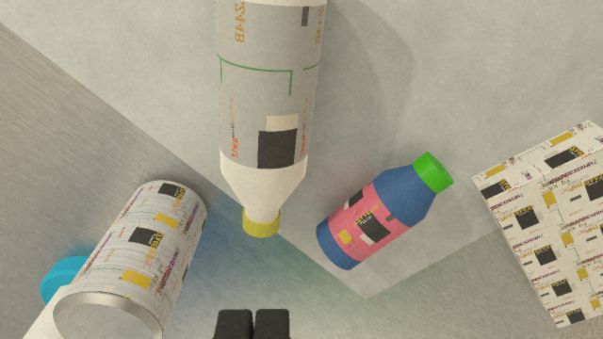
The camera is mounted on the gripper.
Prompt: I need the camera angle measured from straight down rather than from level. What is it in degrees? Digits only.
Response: 33

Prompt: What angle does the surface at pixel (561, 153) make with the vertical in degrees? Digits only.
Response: 0

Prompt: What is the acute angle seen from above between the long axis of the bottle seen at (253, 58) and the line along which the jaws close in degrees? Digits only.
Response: 85

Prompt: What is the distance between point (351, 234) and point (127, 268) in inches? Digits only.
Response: 6

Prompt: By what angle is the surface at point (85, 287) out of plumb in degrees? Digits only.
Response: 0

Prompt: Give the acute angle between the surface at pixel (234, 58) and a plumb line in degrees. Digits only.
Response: 58

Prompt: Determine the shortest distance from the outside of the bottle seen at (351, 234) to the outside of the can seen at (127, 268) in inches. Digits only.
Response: 4

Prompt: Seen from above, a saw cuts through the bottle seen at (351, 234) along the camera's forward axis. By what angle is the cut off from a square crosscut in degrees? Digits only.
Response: 48

